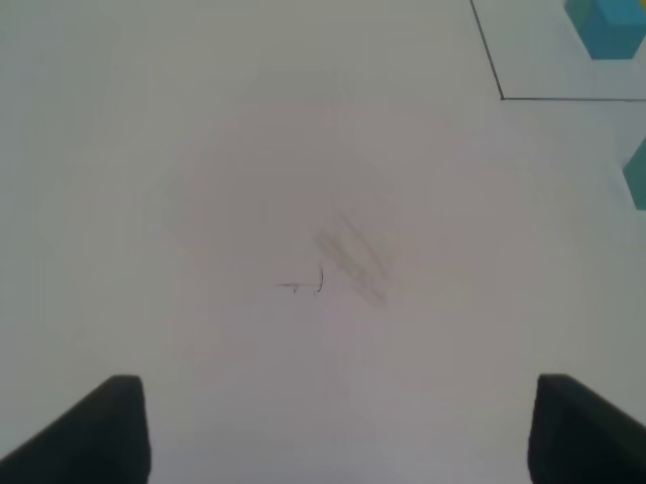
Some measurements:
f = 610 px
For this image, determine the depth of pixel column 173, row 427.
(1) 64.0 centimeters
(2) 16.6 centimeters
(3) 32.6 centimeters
3

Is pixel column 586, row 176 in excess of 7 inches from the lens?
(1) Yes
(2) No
1

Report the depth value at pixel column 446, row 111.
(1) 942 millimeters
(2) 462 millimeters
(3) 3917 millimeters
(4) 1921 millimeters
2

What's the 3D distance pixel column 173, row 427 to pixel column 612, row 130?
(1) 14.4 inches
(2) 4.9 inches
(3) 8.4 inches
1

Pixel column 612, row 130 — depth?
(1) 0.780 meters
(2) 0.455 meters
2

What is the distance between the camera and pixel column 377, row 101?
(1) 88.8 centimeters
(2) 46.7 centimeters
2

